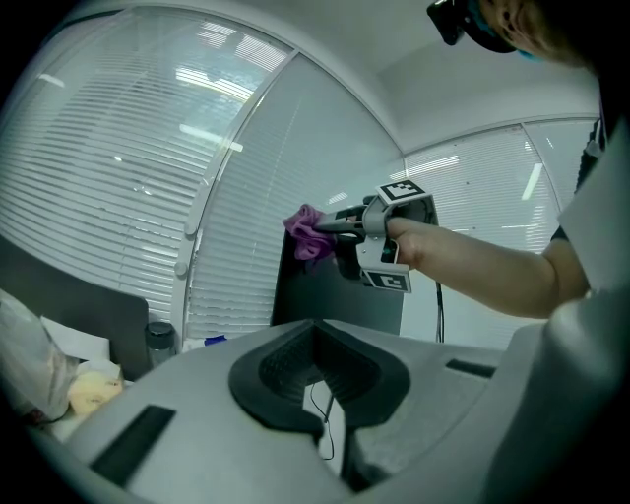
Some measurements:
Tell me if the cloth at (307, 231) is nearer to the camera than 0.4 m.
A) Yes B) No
A

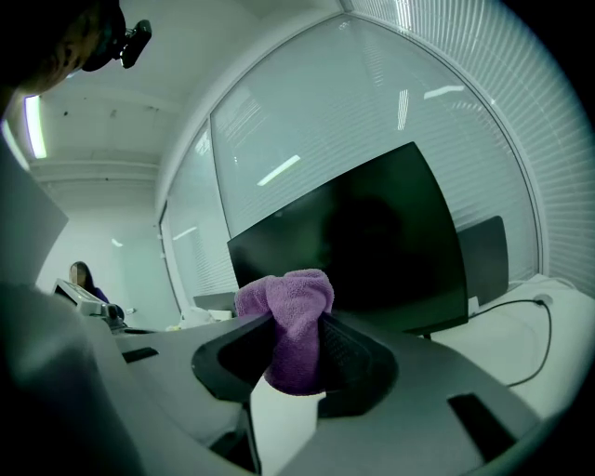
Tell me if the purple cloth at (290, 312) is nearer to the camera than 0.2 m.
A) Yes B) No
A

